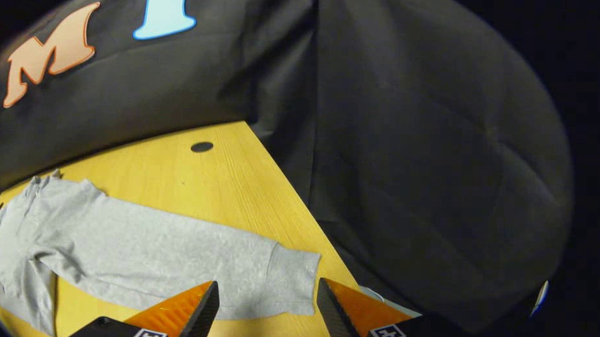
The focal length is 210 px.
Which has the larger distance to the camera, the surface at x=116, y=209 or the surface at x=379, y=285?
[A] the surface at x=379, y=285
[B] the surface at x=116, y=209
[A]

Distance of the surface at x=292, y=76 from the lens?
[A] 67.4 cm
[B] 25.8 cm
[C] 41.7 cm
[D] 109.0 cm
[A]

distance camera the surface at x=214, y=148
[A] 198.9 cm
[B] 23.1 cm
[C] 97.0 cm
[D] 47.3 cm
[D]

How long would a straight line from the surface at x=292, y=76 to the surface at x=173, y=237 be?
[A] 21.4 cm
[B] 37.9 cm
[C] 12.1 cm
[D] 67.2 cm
[D]

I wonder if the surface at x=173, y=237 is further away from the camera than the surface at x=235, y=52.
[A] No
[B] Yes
[A]

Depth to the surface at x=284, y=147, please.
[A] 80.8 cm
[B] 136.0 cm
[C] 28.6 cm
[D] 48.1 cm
[A]

